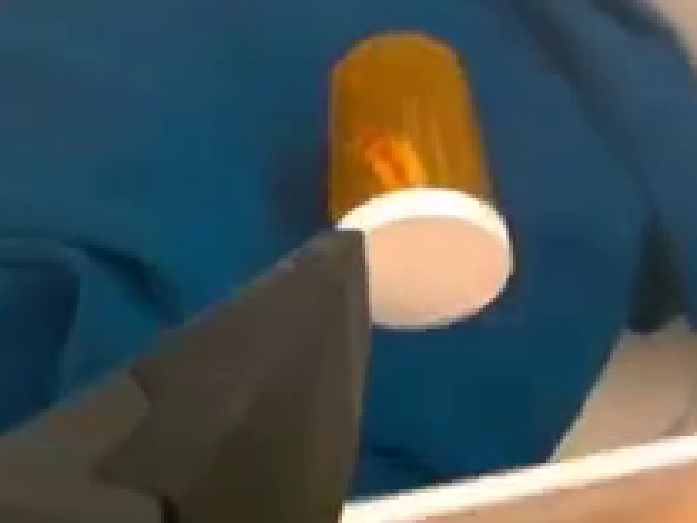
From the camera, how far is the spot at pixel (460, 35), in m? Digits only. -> 0.338
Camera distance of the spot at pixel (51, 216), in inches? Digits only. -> 11.0
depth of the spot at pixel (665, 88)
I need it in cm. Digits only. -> 34.1
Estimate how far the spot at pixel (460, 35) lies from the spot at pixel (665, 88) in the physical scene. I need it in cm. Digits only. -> 6.9
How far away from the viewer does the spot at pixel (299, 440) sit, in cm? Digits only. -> 8.6
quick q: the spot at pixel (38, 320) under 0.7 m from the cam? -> yes
